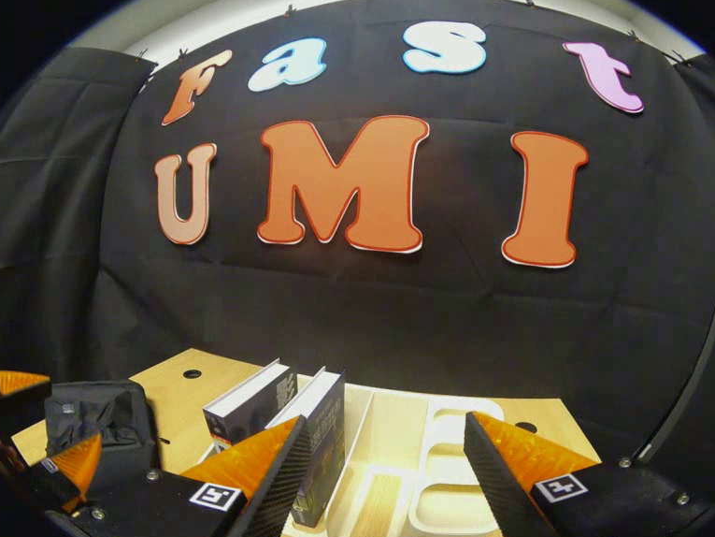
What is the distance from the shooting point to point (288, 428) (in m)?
0.124

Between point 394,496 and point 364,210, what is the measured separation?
0.551 metres

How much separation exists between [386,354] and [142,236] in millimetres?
845

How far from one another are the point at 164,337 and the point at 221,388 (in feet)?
1.372

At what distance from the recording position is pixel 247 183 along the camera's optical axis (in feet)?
2.070

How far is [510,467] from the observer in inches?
3.01

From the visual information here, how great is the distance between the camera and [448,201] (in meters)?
0.506

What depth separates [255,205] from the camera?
63.6 cm

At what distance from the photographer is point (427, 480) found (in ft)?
0.728

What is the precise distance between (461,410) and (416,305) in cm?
28.7

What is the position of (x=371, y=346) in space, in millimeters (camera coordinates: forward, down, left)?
(644, 194, -30)

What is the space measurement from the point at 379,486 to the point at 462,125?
0.694 metres

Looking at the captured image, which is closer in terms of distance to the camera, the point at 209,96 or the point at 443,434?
the point at 443,434

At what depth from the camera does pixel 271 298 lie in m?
0.690

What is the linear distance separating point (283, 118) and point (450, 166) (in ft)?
1.237

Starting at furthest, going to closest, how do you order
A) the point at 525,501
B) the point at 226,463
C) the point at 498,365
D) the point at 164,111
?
the point at 164,111 → the point at 498,365 → the point at 226,463 → the point at 525,501

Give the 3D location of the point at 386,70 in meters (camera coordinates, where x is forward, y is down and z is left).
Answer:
(0.498, -0.470, -0.049)

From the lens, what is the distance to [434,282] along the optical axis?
21.97 inches

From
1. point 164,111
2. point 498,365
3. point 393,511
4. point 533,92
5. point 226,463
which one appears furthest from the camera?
point 164,111

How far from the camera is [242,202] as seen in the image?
0.646 metres

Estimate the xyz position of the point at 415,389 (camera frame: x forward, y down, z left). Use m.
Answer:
(0.647, 0.321, -0.134)

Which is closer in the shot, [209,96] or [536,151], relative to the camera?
[536,151]
